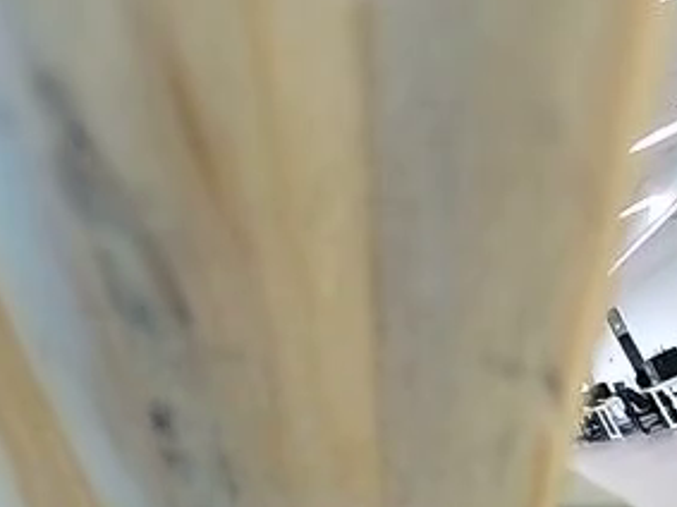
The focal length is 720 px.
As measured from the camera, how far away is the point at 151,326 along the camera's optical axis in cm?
4.3

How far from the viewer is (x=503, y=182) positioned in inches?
1.60

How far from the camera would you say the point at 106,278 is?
41 millimetres

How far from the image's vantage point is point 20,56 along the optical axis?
3.7cm

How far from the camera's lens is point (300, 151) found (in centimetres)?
3.9

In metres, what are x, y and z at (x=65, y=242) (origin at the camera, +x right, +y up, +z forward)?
(-0.015, 0.001, 0.041)

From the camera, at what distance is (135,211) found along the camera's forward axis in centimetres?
4.0

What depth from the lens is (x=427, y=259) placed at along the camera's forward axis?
42 millimetres

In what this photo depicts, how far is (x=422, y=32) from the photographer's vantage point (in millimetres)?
37

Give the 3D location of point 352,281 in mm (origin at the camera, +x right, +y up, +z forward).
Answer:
(1, -2, 42)

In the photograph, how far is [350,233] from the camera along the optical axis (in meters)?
0.04

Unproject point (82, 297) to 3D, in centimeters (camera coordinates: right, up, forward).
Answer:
(-1.5, -0.3, 4.2)

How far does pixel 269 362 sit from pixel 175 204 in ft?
0.04
